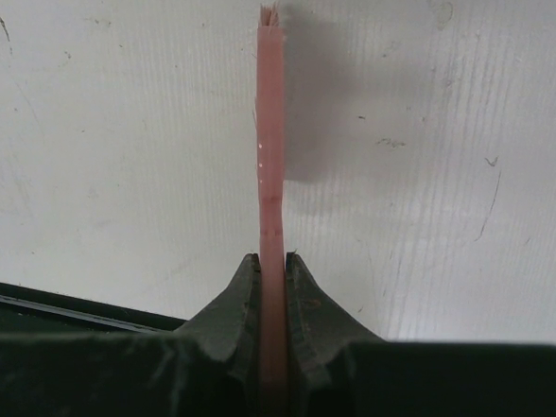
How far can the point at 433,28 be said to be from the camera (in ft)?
0.748

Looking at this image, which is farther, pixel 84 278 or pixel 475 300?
pixel 84 278

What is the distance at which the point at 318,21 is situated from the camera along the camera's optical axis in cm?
24.2

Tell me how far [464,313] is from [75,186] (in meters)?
0.316

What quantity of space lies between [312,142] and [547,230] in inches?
6.13

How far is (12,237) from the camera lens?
14.79 inches

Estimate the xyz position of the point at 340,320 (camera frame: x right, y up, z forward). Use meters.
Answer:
(0.013, -0.024, 0.086)

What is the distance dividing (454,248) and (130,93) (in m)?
0.249

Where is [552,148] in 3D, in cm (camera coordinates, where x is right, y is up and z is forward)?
(15.8, 3.4, 23.3)

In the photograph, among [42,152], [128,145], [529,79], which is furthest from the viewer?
[42,152]

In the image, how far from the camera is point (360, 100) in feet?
0.825

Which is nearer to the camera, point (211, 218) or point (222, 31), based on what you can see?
point (222, 31)

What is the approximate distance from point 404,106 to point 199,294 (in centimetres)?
21.7

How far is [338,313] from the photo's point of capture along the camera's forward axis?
9.2cm

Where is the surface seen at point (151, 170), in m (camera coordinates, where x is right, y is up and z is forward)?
(-0.097, 0.029, 0.309)

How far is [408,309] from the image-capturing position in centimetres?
29.3

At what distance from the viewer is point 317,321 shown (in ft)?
0.278

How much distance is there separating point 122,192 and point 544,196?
29.6cm

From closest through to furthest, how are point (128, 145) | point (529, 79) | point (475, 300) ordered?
point (529, 79)
point (475, 300)
point (128, 145)

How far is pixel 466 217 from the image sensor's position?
0.259 m

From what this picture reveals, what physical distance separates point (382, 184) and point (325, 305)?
18.5 centimetres

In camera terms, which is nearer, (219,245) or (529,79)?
(529,79)

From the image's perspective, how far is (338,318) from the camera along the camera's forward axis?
8.7 cm
